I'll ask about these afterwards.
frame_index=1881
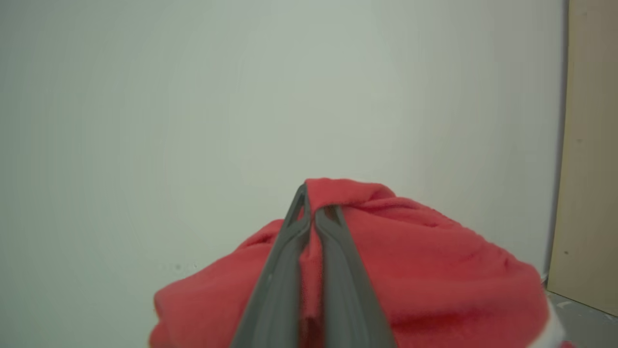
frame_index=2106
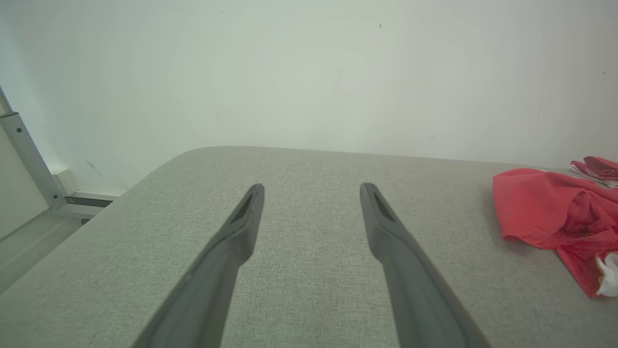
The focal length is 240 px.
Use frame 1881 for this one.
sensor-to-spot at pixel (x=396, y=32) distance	55.3 centimeters
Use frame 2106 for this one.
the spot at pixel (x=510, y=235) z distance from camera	24.7 centimeters
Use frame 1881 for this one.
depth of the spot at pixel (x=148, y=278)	37.0 centimeters
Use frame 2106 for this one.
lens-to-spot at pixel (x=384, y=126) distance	63.3 centimeters
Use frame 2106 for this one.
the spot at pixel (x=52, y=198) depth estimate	74.3 centimeters
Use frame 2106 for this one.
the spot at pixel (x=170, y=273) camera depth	23.0 centimeters
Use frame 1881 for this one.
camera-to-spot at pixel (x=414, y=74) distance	59.0 centimeters
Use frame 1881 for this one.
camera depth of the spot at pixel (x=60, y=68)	34.1 centimeters
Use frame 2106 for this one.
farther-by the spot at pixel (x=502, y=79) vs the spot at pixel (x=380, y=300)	34.7 centimeters
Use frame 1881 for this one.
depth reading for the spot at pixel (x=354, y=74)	53.3 centimeters
